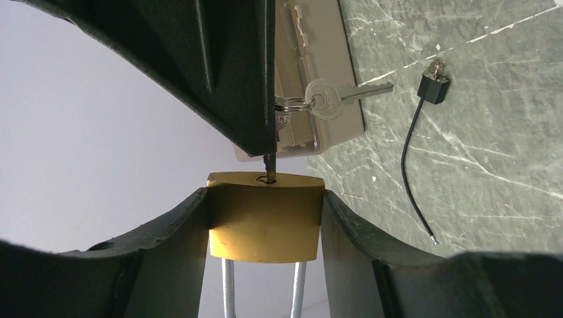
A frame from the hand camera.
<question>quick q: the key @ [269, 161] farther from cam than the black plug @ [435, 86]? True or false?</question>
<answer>False</answer>
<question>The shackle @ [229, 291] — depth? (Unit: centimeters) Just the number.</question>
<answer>15.7</answer>
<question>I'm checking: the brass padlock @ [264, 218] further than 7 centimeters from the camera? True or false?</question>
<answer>True</answer>
